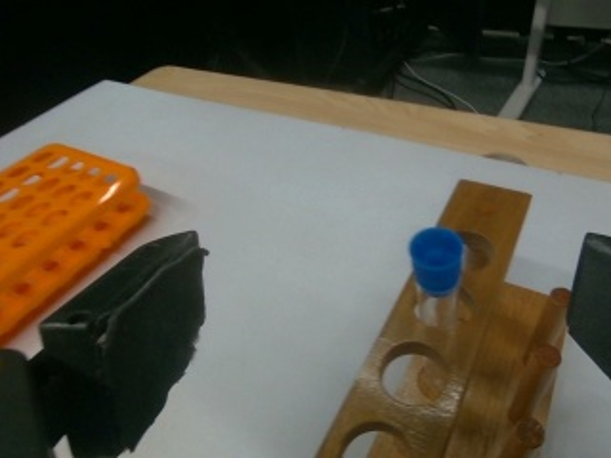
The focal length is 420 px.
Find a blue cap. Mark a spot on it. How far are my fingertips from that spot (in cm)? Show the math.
Where the fingertips would meet: pixel (375, 252), depth ≈ 11.2 cm
Blue cap: pixel (434, 247), depth ≈ 12.7 cm
Forward = object depth − fingertip depth = 12.7 − 11.2 = 1.5 cm
Right of the fingertips ≈ 1.9 cm
Down from the fingertips ≈ -0.1 cm
Total distance = √(forward² + right² + down²) = √(1.5² + 1.9² + (-0.1)²) = 2.4 cm
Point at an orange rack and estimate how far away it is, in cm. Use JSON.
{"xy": [29, 226], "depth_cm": 29.0}
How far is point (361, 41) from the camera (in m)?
1.514
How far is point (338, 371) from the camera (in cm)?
23.5
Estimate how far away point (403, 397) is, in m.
0.206
